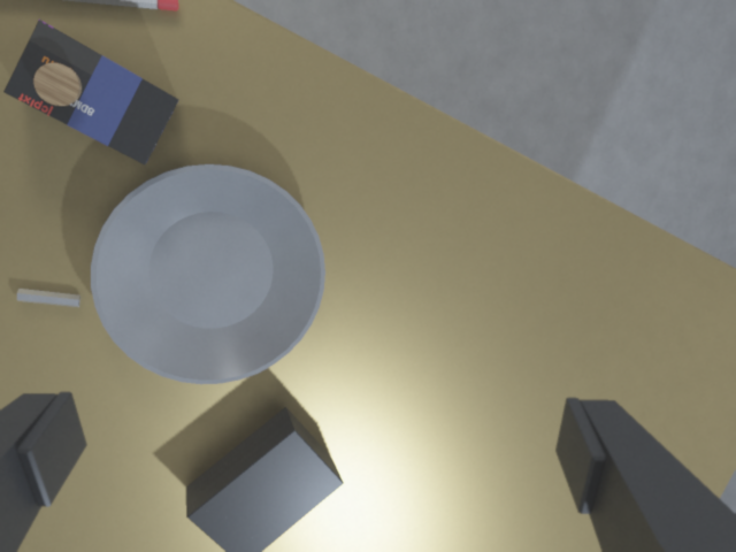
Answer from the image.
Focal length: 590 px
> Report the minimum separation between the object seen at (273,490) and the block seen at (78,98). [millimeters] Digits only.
197
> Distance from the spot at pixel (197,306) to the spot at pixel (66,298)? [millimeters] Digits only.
78
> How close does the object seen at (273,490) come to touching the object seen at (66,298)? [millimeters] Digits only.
148
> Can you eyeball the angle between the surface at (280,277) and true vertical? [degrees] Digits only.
61
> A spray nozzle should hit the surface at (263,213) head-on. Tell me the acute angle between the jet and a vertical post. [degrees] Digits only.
36
